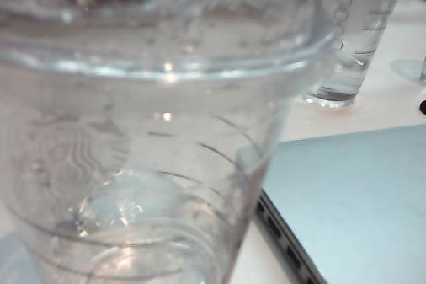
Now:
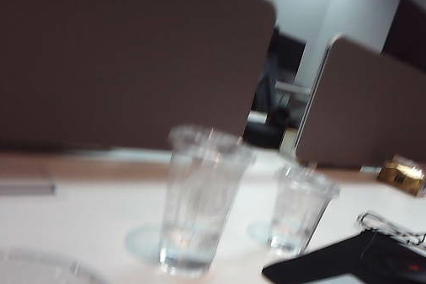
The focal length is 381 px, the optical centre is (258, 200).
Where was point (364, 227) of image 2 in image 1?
out of view
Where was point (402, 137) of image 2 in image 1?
out of view
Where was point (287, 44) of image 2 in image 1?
out of view
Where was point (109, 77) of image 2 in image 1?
out of view
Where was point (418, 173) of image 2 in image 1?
out of view
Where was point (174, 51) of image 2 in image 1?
out of view
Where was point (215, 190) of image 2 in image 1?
out of view
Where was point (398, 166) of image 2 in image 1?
out of view
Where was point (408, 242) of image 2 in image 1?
out of view
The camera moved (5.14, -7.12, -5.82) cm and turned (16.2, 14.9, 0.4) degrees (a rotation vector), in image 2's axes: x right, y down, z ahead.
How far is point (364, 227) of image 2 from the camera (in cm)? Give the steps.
Same point in image 1: out of view, so can't triangulate
Depth ≈ 78.0 cm
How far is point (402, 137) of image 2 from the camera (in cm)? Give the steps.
Same point in image 1: out of view, so can't triangulate
Depth ≈ 132.9 cm
